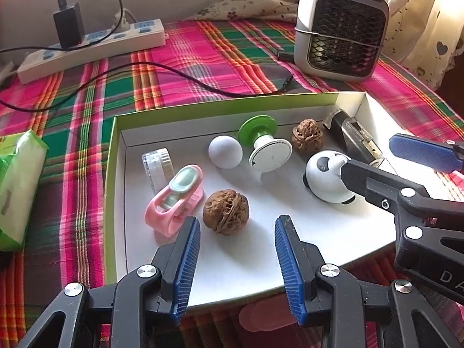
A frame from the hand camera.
After spinning the image a half circle, would the power strip lie right or left of centre?

right

From which side of the photo should a sideways-moving cover start so that the pink clip stays visible longer than the panda toy, right or left?

right

Suppose the wrist-camera picture is spun 180 degrees. Of the pink clip or the power strip, which ends up closer to the image's bottom?

the power strip

If the power strip were moved to exactly where the white ball is, would it look smaller in the photo?

no

If the camera pans steadily, which direction, left or right, keeps the power strip in view the longest?

left

Treated as a south-up map, would the pink clip lie to the south of the white ball?

no

